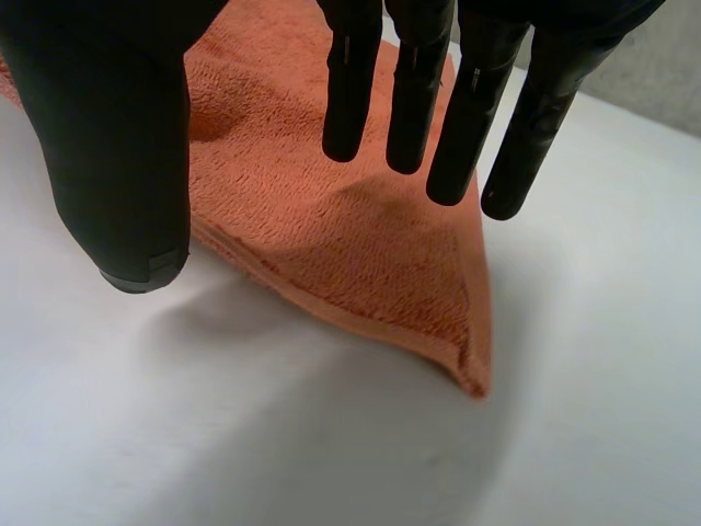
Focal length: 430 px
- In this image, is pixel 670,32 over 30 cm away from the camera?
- Yes.
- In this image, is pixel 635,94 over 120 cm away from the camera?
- No.
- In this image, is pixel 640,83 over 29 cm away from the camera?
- Yes.
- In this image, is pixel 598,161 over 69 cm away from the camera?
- No.
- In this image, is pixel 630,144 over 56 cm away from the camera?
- No.
